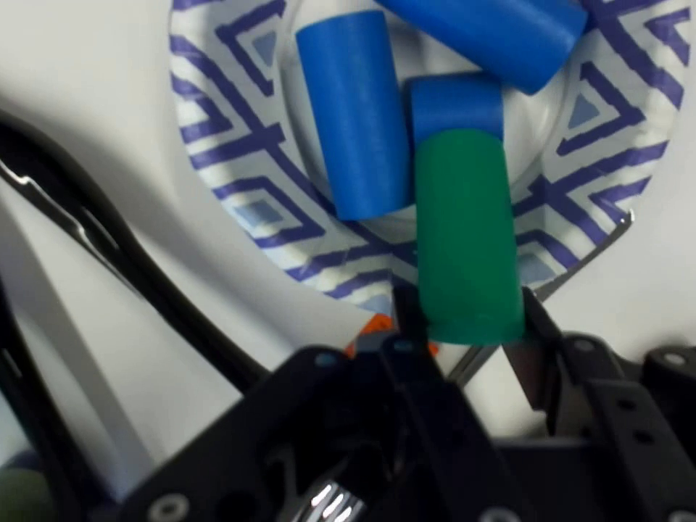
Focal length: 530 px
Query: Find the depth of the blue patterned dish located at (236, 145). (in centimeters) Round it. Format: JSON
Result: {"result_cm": 17}
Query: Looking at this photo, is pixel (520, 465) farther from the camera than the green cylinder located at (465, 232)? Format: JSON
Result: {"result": false}
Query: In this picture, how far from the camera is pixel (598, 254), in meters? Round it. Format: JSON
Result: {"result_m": 0.20}
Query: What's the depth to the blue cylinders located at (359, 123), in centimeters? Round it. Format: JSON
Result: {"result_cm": 17}
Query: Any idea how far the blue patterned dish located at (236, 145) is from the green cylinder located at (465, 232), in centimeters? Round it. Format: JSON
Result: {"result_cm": 8}
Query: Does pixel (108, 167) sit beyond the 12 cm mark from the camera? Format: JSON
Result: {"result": true}
